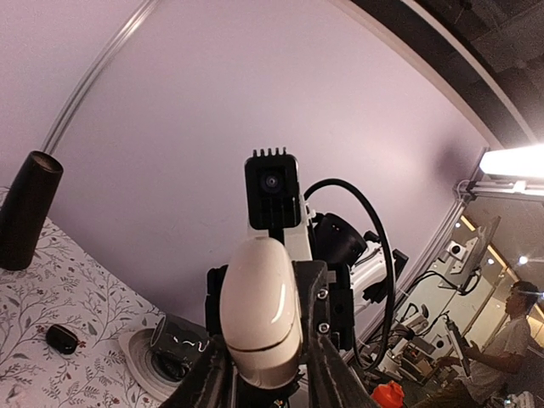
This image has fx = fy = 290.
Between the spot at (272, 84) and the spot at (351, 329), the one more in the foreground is the spot at (351, 329).
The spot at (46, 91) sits 51.5 centimeters from the camera.
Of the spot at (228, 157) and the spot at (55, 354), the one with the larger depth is the spot at (228, 157).
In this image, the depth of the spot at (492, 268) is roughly 343.4 centimeters.
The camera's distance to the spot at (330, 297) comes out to 18.3 centimeters.
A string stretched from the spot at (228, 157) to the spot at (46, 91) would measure 48.9 centimeters.
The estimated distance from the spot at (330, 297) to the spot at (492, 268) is 477.2 centimeters.
